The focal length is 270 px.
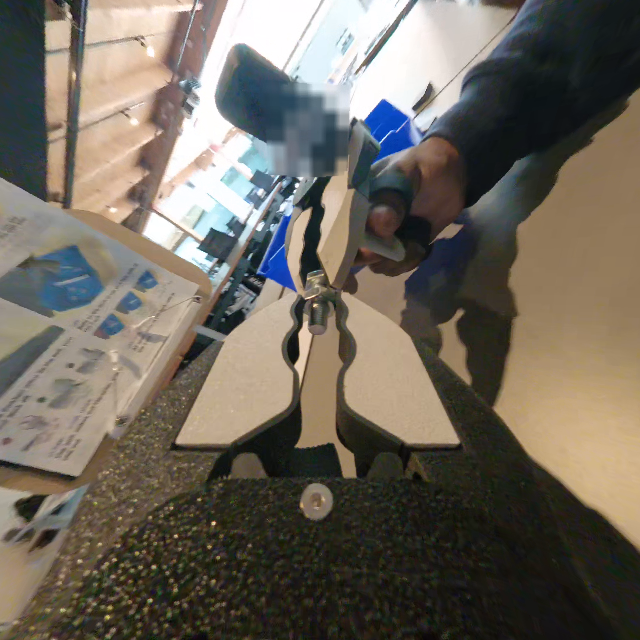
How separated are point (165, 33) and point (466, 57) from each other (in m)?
6.431

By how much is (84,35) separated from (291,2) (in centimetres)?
344.4

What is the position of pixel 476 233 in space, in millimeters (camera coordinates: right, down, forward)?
(149, -83, 256)

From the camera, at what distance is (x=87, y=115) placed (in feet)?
12.153

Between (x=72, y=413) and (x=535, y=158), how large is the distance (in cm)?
53.8

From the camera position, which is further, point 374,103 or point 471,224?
point 374,103

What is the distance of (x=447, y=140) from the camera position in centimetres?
21.1

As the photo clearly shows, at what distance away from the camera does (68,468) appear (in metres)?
0.274

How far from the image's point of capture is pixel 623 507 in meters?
0.109

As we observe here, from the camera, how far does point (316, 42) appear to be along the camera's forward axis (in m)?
4.725

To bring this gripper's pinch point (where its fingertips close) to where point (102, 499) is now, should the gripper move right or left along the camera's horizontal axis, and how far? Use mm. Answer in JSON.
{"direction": "left", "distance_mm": 42}

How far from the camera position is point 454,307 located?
0.753 feet

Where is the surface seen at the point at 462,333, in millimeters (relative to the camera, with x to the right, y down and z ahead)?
(111, 10, 210)

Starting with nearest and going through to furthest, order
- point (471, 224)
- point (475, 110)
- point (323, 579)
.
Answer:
1. point (323, 579)
2. point (475, 110)
3. point (471, 224)

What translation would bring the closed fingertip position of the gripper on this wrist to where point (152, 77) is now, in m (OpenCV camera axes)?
(-2.903, -4.190, 4.503)

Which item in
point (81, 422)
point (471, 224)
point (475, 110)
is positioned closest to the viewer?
point (475, 110)

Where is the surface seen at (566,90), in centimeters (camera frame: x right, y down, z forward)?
(19.1, -17.7, 20.7)

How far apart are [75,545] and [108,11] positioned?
521.0cm

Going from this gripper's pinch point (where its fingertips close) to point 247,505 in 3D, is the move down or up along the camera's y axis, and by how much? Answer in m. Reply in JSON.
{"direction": "down", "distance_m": 0.045}

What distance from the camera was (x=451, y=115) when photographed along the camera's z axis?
0.707 ft

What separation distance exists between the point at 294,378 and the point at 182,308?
389mm

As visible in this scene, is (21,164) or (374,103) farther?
(21,164)

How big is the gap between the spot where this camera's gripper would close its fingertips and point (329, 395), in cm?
18.0

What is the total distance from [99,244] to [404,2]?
5854mm

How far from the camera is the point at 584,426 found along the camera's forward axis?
13.0 cm

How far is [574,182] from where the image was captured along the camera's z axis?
8.08 inches
